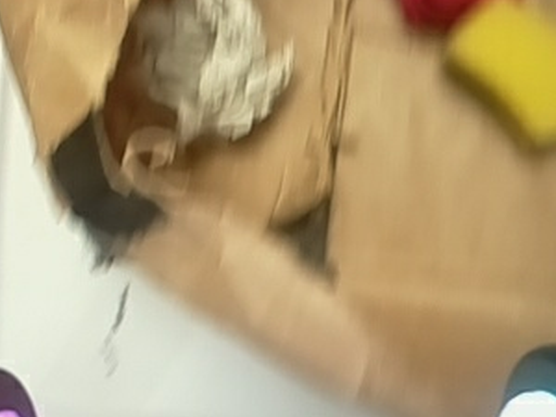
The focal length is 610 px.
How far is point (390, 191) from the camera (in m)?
0.241
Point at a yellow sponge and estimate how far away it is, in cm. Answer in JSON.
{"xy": [555, 80], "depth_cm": 20.8}
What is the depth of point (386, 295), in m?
0.239
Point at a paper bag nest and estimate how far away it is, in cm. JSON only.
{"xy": [379, 238], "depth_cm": 24.1}
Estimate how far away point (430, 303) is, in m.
0.238
